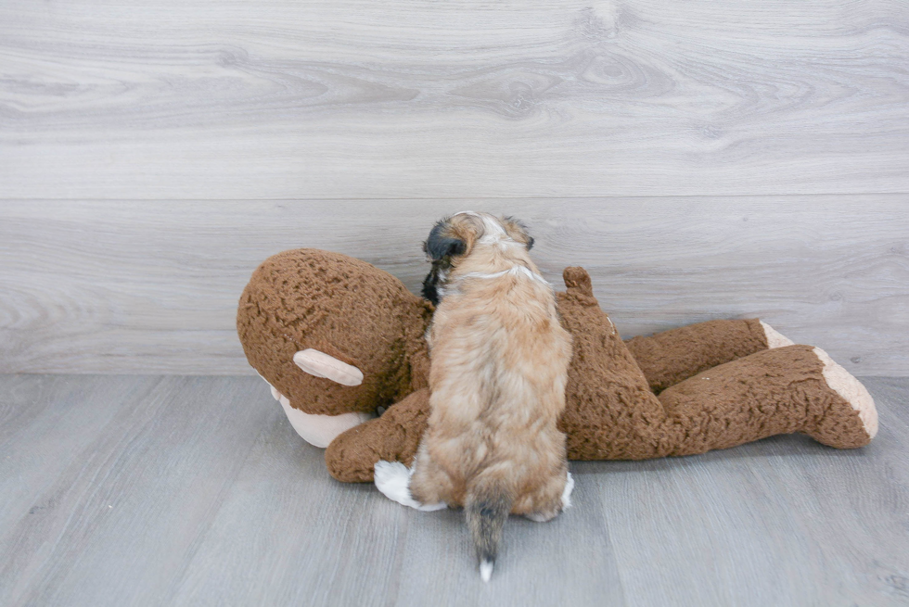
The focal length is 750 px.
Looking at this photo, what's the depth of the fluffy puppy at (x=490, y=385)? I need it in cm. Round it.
The camera is 57 centimetres from the fluffy puppy at (x=490, y=385).
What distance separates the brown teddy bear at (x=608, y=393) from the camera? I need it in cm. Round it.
Close to 64 centimetres.
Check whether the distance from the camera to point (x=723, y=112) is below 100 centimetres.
yes
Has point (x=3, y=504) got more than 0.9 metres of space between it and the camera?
no
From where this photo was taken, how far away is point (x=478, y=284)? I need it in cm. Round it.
61 centimetres or so.
